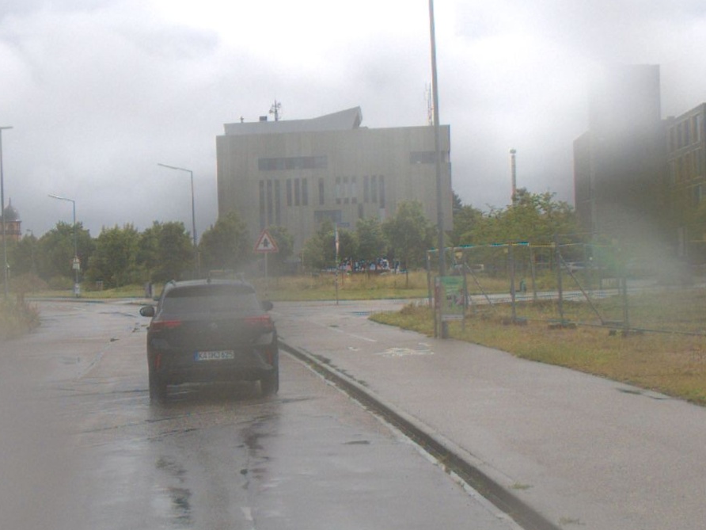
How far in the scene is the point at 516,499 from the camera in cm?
889

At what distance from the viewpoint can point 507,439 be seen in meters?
11.5

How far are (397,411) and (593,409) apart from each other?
2160mm

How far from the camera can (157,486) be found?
16002 mm

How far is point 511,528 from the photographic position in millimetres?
8006

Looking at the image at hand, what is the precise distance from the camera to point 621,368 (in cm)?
1759

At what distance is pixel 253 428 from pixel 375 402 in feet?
5.37

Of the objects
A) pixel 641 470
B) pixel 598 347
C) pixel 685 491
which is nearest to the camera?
pixel 685 491

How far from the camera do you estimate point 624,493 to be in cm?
869

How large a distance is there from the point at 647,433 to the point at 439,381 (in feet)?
19.6

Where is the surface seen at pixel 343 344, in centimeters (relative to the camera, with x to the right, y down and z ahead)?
(-22, 156, 2658)

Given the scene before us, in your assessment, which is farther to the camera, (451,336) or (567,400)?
(451,336)

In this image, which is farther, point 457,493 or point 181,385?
point 181,385

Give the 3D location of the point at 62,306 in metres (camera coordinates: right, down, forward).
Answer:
(-3.69, 0.51, 16.00)

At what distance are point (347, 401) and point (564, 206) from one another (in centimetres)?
6647

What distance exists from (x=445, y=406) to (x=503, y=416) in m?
1.10

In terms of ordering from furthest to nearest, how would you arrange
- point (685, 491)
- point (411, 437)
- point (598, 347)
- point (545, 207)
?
1. point (545, 207)
2. point (598, 347)
3. point (411, 437)
4. point (685, 491)

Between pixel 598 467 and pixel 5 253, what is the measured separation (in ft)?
158

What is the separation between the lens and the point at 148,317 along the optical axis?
16.2 meters

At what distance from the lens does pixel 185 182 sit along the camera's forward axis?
41120 millimetres

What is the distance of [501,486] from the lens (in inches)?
370

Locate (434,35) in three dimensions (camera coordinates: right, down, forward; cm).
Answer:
(170, -459, 2717)
